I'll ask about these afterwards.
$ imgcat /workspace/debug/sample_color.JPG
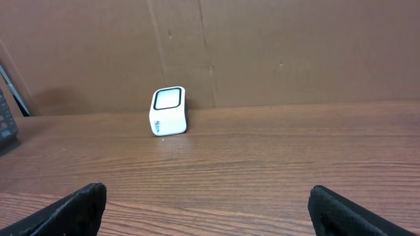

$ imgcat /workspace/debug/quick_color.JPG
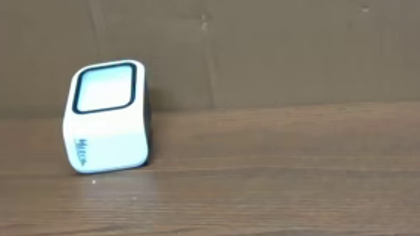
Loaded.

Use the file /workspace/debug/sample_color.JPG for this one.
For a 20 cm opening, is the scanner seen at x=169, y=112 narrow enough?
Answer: Yes
